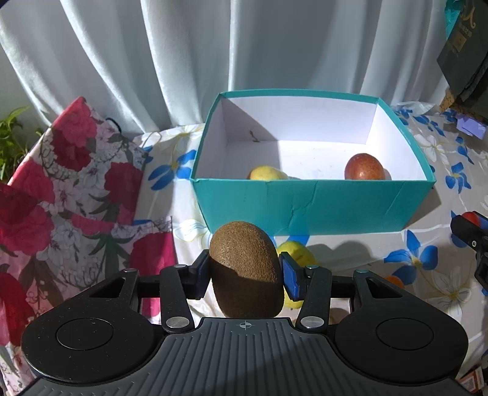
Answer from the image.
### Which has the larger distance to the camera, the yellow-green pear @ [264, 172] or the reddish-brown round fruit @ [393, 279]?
Of the yellow-green pear @ [264, 172] and the reddish-brown round fruit @ [393, 279], the camera is farther from the yellow-green pear.

